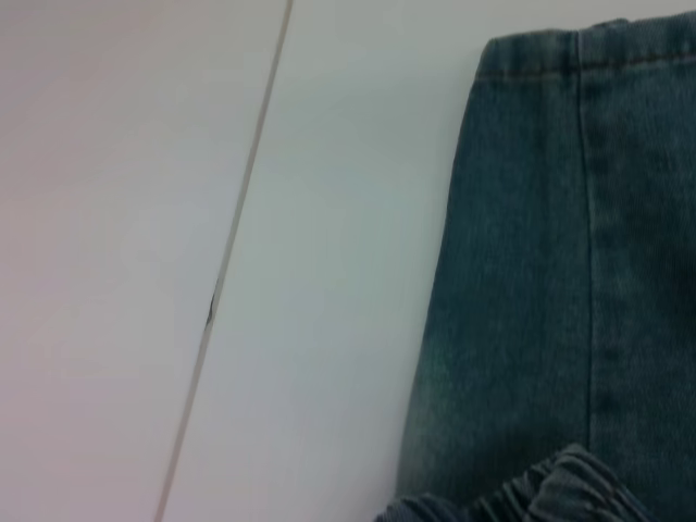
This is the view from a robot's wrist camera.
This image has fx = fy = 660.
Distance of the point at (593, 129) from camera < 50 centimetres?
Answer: yes
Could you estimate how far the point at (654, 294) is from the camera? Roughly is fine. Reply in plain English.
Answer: The z-distance from the camera to the point at (654, 294) is 25 centimetres.
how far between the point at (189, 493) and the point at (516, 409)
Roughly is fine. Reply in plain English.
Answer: distance from the point at (189, 493) to the point at (516, 409) is roughly 17 centimetres
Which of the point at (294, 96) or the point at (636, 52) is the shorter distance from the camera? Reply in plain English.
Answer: Of the point at (294, 96) and the point at (636, 52), the one in front from the camera's view is the point at (636, 52).
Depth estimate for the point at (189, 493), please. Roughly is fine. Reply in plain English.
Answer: The distance from the camera to the point at (189, 493) comes out to 33 centimetres.
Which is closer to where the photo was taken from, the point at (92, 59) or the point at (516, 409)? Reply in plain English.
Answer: Comparing the point at (92, 59) and the point at (516, 409), the smaller distance from the camera belongs to the point at (516, 409).
